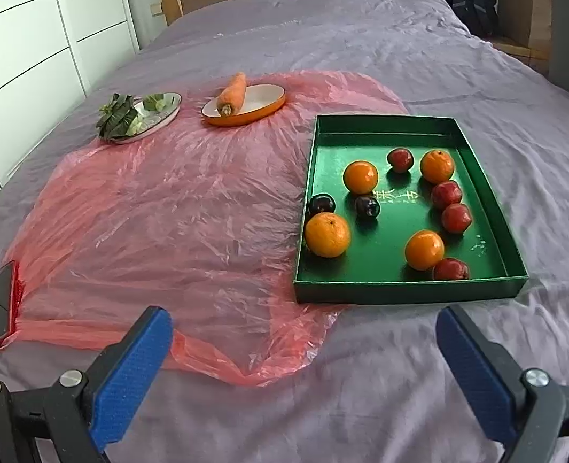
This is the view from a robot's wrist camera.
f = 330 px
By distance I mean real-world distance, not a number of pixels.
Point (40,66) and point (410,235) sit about 1498 mm from each other.
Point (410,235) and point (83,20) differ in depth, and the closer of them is point (410,235).
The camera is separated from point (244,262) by 331 mm.
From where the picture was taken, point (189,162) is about 491 mm away.
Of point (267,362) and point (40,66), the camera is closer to point (267,362).
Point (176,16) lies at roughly 1549 mm from the camera.
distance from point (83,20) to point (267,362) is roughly 1783 mm
